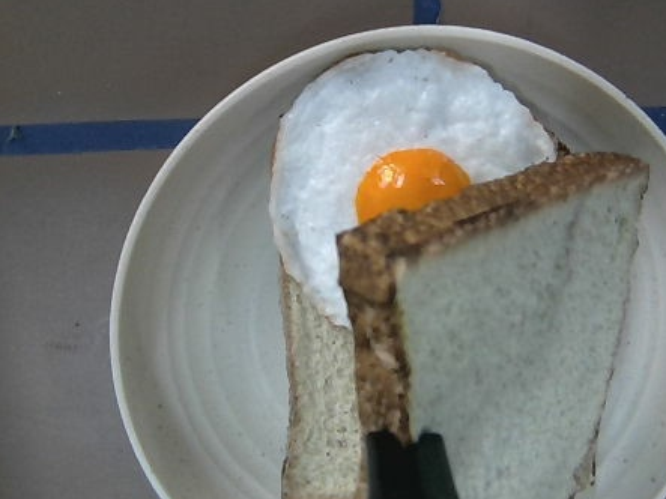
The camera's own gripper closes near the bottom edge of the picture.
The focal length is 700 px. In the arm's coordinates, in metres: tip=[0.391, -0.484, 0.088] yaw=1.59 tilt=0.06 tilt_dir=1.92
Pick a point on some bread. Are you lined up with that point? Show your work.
Bread: pixel (516, 314)
Where the gripper would land: (372, 360)
Offset right in the picture: about 0.025 m
Offset up in the picture: about 0.038 m
Picture right, in the arm's axes = (cos(yaw), sin(yaw)) = (cos(1.59), sin(1.59)) = (-0.019, 1.000)
Picture up, in the arm's axes = (-sin(yaw), cos(yaw)) = (-1.000, -0.019)
Move = offset right * picture right + offset up * picture up = 0.025 * (-0.019, 1.000) + 0.038 * (-1.000, -0.019) = (-0.038, 0.024) m
Goal = tip + move = (0.391, -0.484) + (-0.038, 0.024) = (0.353, -0.460) m
Length of the move = sqrt((-0.038)^2 + 0.024^2) = 0.045 m
Lined up (within 0.02 m)? 0.045 >= 0.02, so no
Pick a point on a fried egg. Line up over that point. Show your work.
Fried egg: pixel (394, 158)
Where the gripper would land: (372, 360)
Offset right in the picture: about 0.005 m
Offset up in the picture: about 0.072 m
Picture right, in the arm's axes = (cos(yaw), sin(yaw)) = (cos(1.59), sin(1.59)) = (-0.019, 1.000)
Picture up, in the arm's axes = (-sin(yaw), cos(yaw)) = (-1.000, -0.019)
Move = offset right * picture right + offset up * picture up = 0.005 * (-0.019, 1.000) + 0.072 * (-1.000, -0.019) = (-0.072, 0.004) m
Goal = tip + move = (0.391, -0.484) + (-0.072, 0.004) = (0.319, -0.480) m
Length of the move = sqrt((-0.072)^2 + 0.004^2) = 0.072 m
Lined up already (within 0.02 m)? 0.072 >= 0.02, so no
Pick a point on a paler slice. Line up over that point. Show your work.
Paler slice: pixel (319, 436)
Where the gripper would land: (372, 360)
Offset right in the picture: about -0.019 m
Offset up in the picture: about -0.020 m
Picture right, in the arm's axes = (cos(yaw), sin(yaw)) = (cos(1.59), sin(1.59)) = (-0.019, 1.000)
Picture up, in the arm's axes = (-sin(yaw), cos(yaw)) = (-1.000, -0.019)
Move = offset right * picture right + offset up * picture up = -0.019 * (-0.019, 1.000) + (-0.020) * (-1.000, -0.019) = (0.020, -0.019) m
Goal = tip + move = (0.391, -0.484) + (0.020, -0.019) = (0.411, -0.503) m
Length of the move = sqrt(0.020^2 + (-0.019)^2) = 0.028 m
Lined up already (within 0.02 m)? 0.028 >= 0.02, so no
